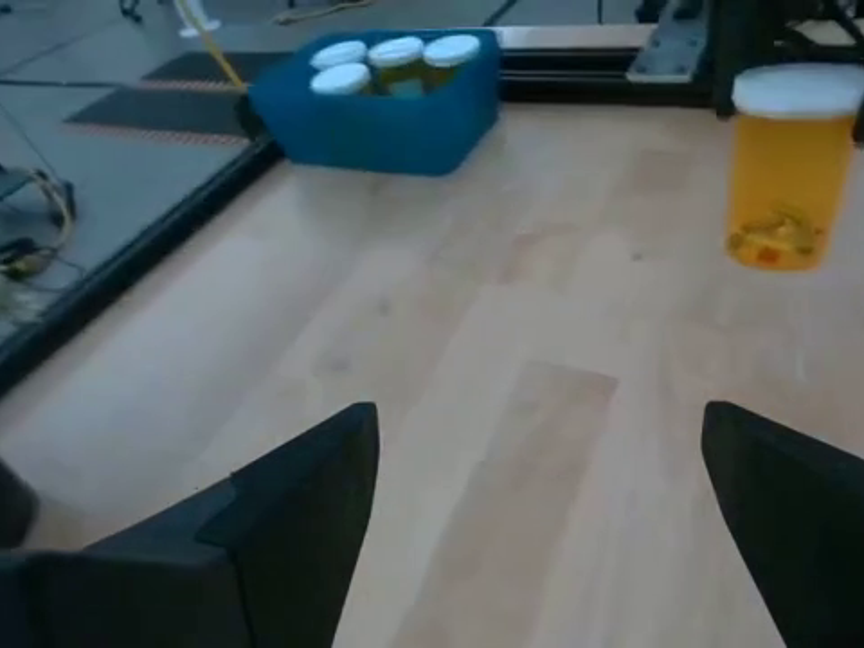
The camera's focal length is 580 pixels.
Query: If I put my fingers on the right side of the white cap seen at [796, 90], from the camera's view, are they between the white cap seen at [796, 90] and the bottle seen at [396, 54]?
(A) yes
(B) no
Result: (B)
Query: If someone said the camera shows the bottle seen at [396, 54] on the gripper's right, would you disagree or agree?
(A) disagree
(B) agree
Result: (A)
